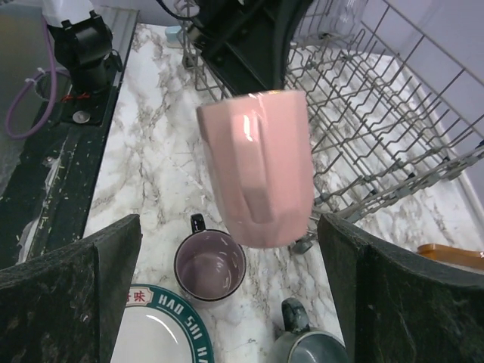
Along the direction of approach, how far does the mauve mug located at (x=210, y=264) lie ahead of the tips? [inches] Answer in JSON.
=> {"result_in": 4.3}
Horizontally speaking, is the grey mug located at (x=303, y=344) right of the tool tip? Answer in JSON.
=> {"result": true}
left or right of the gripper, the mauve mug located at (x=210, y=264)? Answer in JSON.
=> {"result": "left"}
